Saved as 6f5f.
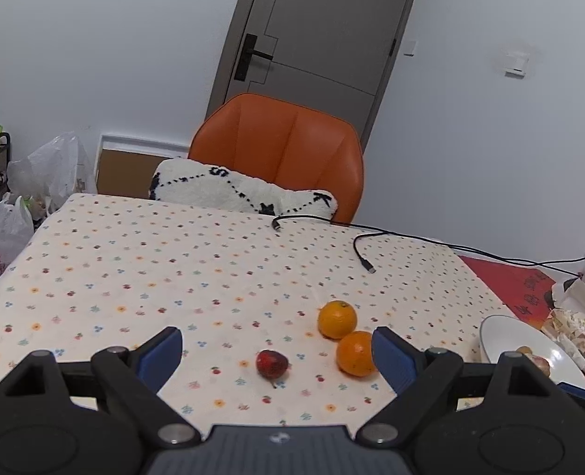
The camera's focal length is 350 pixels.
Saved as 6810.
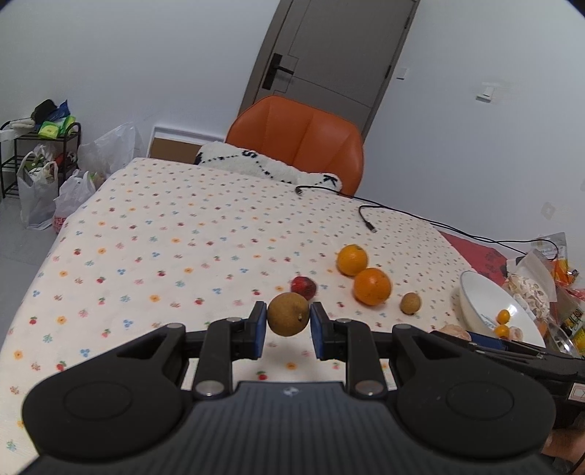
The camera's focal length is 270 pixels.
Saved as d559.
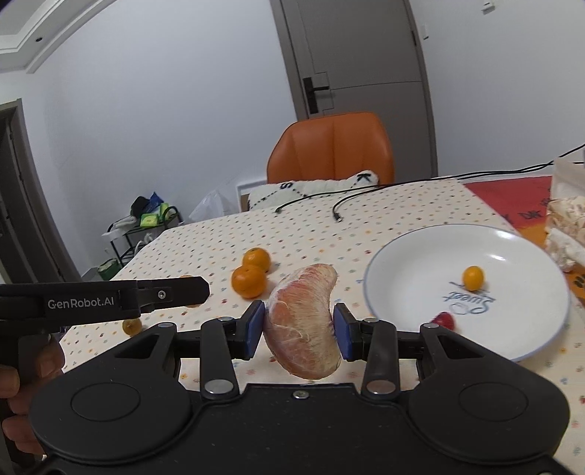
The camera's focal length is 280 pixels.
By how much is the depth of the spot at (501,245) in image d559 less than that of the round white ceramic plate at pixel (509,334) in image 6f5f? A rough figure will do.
6 inches
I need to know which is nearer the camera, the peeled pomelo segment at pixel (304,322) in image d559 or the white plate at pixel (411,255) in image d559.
the peeled pomelo segment
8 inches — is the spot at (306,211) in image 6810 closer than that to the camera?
nope
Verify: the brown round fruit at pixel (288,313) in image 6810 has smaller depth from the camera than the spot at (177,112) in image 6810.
yep
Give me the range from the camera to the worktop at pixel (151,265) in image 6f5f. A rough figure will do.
around 14 inches
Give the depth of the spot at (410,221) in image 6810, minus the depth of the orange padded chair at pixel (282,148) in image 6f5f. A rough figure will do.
-14 inches
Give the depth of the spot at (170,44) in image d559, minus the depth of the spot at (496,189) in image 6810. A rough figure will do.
22 inches
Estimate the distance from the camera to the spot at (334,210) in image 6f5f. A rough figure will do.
around 35 inches
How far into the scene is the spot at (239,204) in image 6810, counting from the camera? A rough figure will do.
around 15 inches
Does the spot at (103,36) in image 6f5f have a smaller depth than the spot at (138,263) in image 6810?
nope
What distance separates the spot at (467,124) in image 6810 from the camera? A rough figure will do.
around 40 inches
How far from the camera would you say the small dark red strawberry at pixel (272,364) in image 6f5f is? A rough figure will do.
around 10 inches
